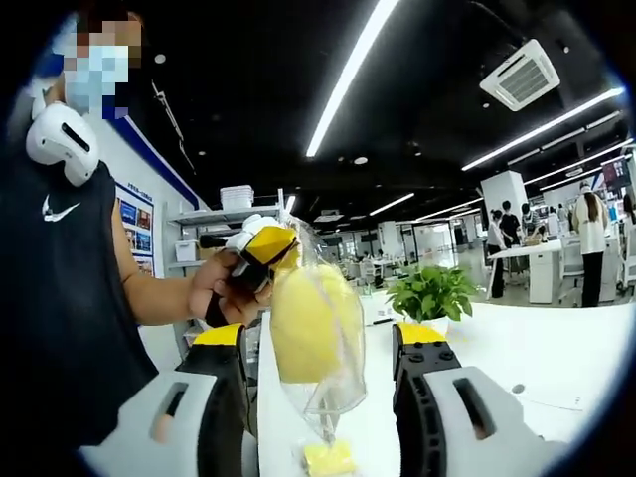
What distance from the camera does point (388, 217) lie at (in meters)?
5.76

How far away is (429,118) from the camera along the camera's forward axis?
7.480 feet

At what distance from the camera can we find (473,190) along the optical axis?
4.64 meters

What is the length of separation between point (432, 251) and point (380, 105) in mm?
4424

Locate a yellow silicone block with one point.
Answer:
(303, 328)

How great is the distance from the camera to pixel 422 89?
5.775ft

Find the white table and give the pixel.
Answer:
(517,358)

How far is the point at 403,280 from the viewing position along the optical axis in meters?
0.74

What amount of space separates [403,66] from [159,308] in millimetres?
2430

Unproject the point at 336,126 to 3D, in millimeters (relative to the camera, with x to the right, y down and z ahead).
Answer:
(229, -1451, 2550)

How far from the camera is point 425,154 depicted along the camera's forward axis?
330.7cm

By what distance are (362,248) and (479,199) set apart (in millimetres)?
3851

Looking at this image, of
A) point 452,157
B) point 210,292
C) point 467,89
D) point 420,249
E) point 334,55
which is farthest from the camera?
point 420,249

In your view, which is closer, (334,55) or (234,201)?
(334,55)

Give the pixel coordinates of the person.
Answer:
[60,298]

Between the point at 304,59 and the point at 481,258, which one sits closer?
the point at 304,59

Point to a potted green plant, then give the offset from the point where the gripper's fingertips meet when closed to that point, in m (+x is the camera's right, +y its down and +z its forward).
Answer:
[429, 290], offset (0.374, 0.140, 0.513)

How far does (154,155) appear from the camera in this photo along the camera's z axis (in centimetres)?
173.4

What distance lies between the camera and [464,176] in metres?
4.29

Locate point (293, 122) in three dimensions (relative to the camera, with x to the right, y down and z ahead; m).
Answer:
(-0.324, -1.415, 2.370)

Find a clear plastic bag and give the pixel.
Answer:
(333, 383)

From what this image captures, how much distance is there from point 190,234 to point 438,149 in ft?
14.55
